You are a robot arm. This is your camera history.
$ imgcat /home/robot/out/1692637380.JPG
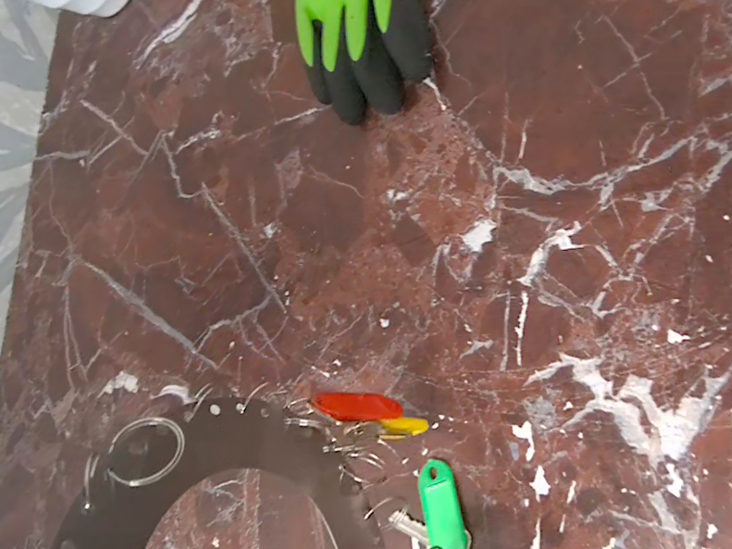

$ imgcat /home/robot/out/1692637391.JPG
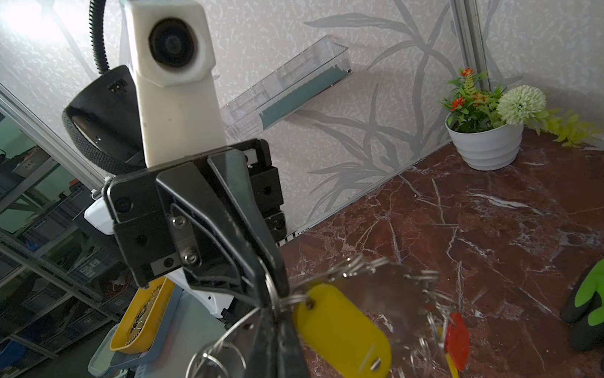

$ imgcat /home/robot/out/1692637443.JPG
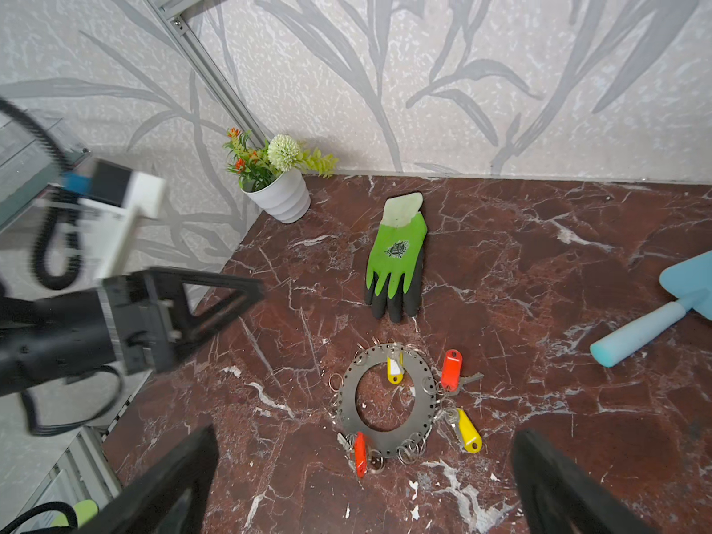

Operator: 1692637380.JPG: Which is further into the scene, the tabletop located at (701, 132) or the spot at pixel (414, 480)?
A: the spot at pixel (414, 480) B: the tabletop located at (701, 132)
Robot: A
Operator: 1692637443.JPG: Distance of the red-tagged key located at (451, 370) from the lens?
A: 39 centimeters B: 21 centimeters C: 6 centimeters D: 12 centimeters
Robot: A
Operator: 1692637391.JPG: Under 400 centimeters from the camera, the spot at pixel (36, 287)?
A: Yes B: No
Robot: A
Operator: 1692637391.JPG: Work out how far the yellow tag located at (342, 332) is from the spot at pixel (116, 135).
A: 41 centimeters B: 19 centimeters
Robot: B
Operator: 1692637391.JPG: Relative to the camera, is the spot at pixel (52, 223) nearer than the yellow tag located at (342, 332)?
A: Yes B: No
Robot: B
